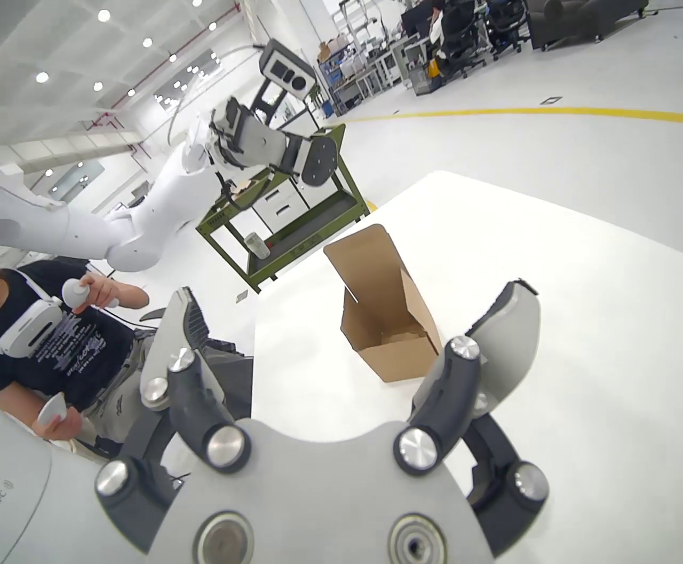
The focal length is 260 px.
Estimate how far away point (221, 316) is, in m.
2.054
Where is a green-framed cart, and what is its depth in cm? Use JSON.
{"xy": [335, 218], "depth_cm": 119.7}
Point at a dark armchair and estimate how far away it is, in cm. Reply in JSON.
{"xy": [553, 20], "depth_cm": 222.3}
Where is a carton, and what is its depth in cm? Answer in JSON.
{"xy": [387, 323], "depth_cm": 37.2}
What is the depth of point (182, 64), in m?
4.984
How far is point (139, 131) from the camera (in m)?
5.188
